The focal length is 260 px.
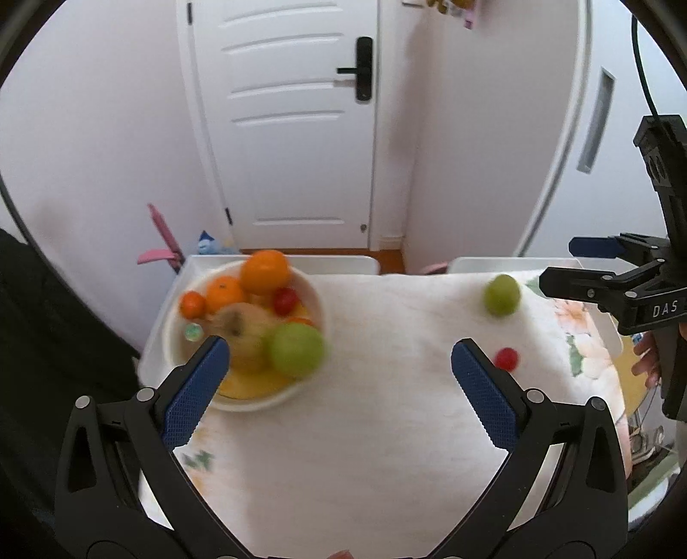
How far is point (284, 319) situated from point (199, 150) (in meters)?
1.093

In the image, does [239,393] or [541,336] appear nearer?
[239,393]

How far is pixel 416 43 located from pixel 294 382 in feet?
3.666

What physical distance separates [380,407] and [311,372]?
84 mm

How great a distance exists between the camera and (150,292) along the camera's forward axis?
0.745 metres

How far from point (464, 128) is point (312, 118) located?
2.067 feet

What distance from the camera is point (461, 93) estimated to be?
566 millimetres

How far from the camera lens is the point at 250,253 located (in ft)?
4.812

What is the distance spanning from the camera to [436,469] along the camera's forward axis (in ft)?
0.602

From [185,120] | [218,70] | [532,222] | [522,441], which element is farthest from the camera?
[185,120]

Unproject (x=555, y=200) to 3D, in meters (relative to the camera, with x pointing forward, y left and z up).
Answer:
(0.338, -0.371, 0.109)

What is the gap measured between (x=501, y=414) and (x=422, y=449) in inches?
7.67

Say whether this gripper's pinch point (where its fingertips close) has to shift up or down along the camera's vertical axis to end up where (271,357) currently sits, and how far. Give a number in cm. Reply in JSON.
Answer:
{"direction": "down", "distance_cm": 4.9}

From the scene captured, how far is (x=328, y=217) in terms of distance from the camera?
1.339 meters

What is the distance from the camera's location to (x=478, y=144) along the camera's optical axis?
20.89 inches

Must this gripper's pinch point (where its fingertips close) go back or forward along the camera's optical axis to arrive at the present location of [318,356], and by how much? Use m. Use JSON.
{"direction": "forward", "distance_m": 0.085}

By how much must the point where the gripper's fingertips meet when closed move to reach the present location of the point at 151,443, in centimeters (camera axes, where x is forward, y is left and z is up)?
(-8.8, 4.9, -1.2)

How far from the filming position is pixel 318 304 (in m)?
0.298

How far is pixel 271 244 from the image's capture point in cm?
145.8

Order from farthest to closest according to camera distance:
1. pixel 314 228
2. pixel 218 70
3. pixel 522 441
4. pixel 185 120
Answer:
pixel 314 228 → pixel 185 120 → pixel 218 70 → pixel 522 441

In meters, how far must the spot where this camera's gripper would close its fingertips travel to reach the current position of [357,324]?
0.182

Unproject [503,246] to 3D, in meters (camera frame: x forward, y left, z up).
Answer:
(0.472, -0.332, 0.034)

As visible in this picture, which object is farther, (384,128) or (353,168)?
(353,168)

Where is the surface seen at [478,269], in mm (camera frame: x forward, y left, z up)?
(347, -197, -9)

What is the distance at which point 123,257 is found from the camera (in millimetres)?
607

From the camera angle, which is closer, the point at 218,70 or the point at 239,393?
the point at 239,393

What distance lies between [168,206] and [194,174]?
249 mm
